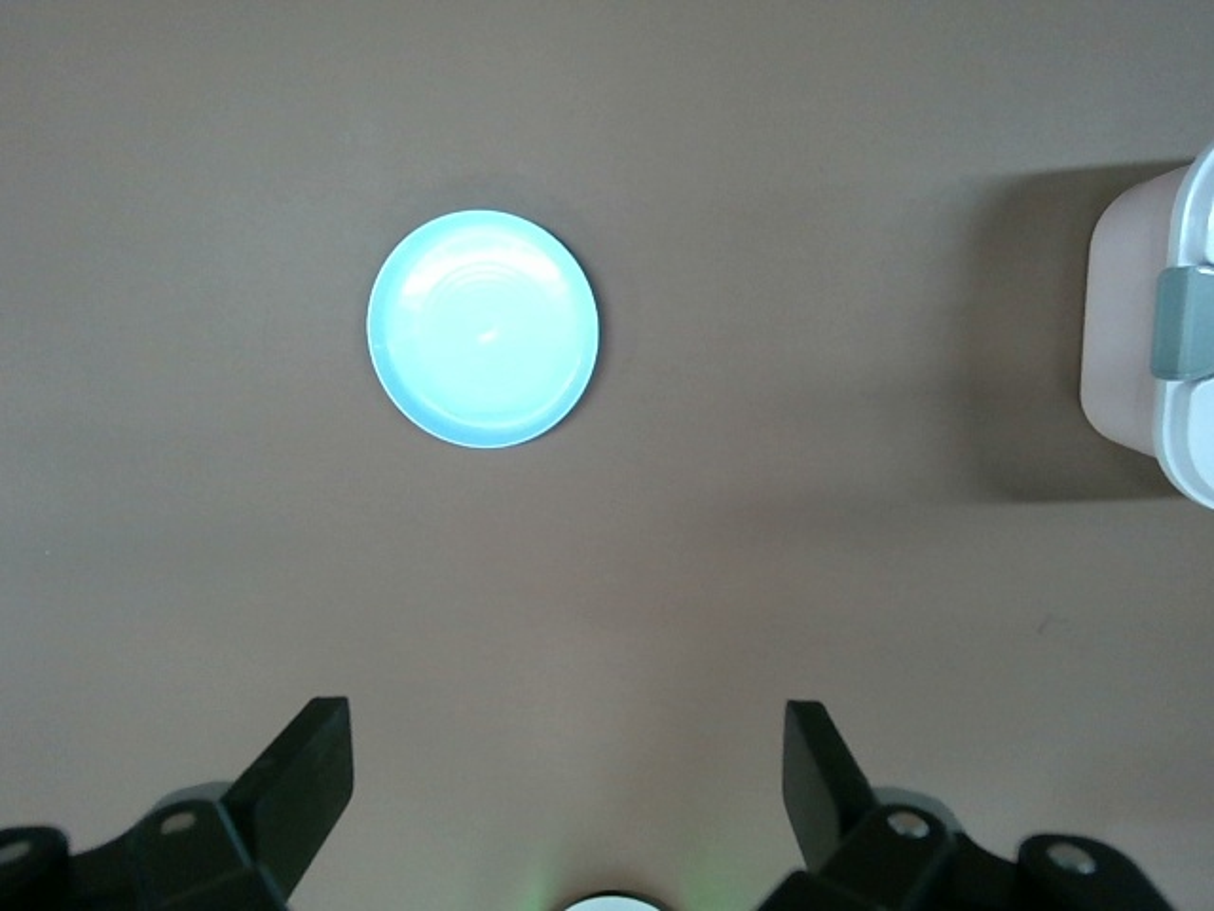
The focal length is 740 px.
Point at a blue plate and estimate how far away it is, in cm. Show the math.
Position in the image: (482, 317)
Edge pixels: (483, 211), (483, 446)
Apparent size = 446 - 211 = 235 px
True size ~ 18.3 cm
Distance = focal length * true size / apparent size = 740 * 18.3 / 235 = 57.6 cm
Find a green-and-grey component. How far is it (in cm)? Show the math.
Position in the image: (1182, 352)
Edge pixels: (1182, 268), (1182, 380)
Apparent size = 380 - 268 = 112 px
True size ~ 6.4 cm
Distance = focal length * true size / apparent size = 740 * 6.4 / 112 = 42.3 cm
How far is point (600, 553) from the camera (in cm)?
62.7
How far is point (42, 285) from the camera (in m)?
0.606
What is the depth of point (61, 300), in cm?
60.8
